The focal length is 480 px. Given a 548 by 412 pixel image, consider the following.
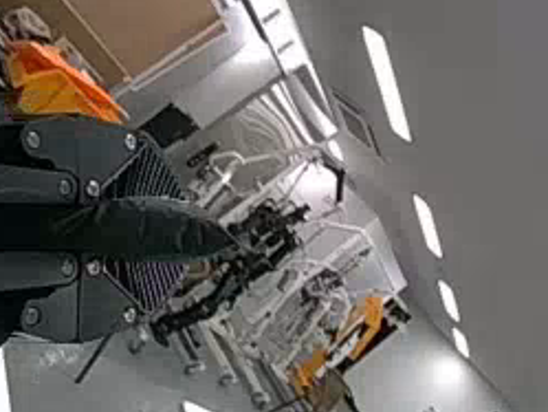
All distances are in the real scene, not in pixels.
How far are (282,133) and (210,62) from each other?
3.875 feet

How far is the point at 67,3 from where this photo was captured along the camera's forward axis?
3.384 m

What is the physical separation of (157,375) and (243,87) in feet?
11.743

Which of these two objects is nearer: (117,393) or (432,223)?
(117,393)

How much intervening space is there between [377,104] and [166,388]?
3310mm

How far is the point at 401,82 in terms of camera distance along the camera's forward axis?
4.054 meters

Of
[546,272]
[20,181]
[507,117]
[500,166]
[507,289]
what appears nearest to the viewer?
[20,181]

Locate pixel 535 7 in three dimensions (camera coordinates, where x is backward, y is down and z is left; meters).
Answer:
(-2.217, -0.976, -1.279)

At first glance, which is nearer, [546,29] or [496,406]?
[546,29]

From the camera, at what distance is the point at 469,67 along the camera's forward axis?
3.017 m

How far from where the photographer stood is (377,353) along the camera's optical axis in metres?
7.733

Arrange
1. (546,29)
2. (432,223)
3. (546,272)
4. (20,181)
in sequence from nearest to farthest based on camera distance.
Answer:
(20,181)
(546,29)
(546,272)
(432,223)

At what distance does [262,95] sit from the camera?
17.884 ft

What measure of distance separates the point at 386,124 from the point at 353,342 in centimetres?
290.1

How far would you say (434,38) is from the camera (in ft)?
10.464

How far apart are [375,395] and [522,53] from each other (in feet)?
20.872

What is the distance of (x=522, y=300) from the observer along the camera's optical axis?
4.594m

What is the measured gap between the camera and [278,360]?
18.259 feet

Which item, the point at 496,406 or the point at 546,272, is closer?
the point at 546,272

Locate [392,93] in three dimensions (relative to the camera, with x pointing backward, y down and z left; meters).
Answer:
(-4.275, -1.021, -1.082)

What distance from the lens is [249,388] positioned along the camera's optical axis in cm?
438.5

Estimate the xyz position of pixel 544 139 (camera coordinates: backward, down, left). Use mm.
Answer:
(-2758, -412, -1661)

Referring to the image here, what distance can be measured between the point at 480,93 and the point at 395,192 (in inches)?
116.61
